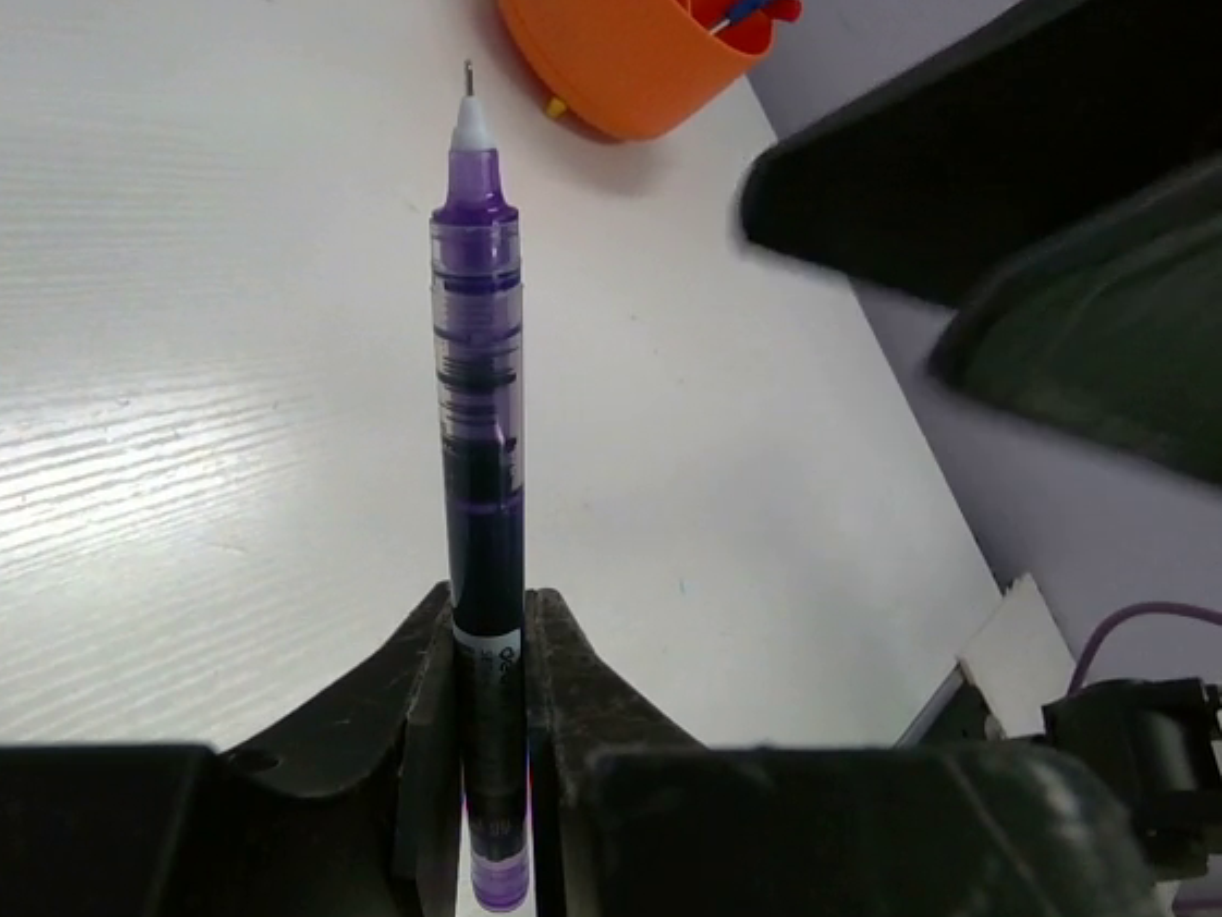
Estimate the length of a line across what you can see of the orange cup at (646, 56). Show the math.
Real size ≈ 12.5 cm
Endpoints: (526, 56), (761, 56)
Size in the image = 761 - 526 = 235 px
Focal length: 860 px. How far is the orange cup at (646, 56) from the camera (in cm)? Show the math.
Depth = focal length × real size / size in the image = 860 × 12.5 / 235 = 45.7 cm
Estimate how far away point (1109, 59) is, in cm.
11.6
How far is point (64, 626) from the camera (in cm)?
23.0
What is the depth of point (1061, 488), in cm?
67.7
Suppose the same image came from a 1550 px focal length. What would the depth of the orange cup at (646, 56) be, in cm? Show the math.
Depth = focal length × real size / size in the image = 1550 × 12.5 / 235 = 82.4 cm
